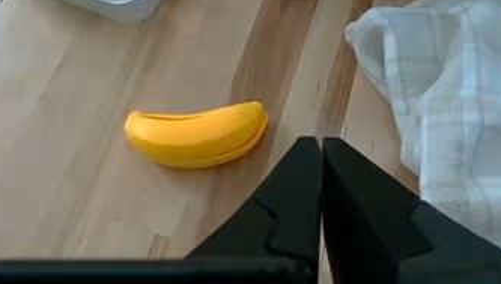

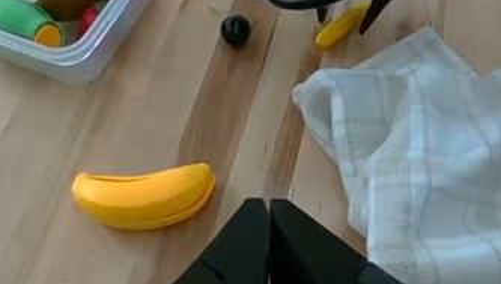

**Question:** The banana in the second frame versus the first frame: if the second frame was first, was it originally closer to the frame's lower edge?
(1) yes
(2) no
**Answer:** 1

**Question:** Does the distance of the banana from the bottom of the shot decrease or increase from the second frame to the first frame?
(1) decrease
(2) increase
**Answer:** 2

